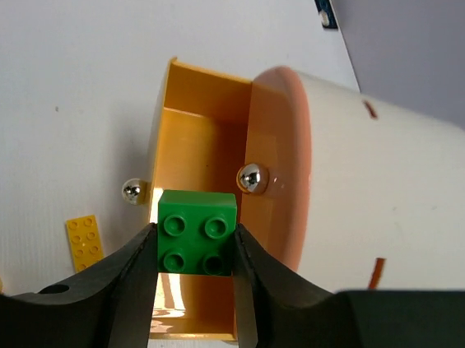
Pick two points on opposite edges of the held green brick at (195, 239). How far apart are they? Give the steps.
Actual size ≈ 3.6 cm
Edges: (194, 274), (198, 191)
Size in pixels = sqrt((198 - 194)^2 + (274 - 191)^2) = 83 px
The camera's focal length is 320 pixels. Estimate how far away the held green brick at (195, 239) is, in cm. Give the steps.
Distance from the camera = focal length * actual size / size in pixels = 320 * 3.6 / 83 = 13.9 cm
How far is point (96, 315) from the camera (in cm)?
6.6
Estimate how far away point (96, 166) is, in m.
0.403
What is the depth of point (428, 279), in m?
0.206
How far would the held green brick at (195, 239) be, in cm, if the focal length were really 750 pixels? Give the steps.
Distance from the camera = focal length * actual size / size in pixels = 750 * 3.6 / 83 = 32.5 cm
